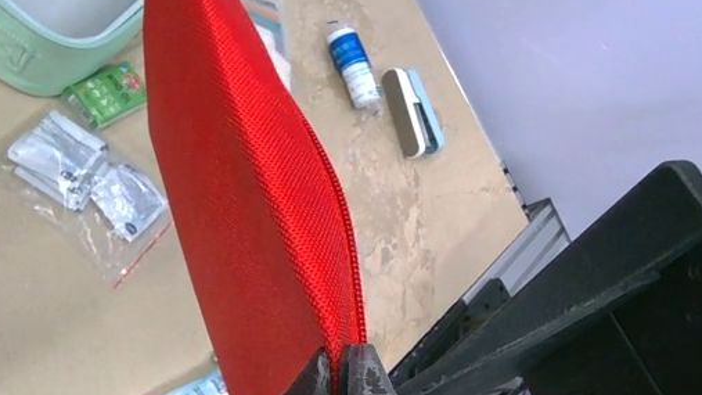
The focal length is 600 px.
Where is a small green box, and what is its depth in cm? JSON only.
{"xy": [108, 94], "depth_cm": 44.8}
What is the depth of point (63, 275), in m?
0.417
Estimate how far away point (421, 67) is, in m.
0.756
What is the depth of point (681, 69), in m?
0.678
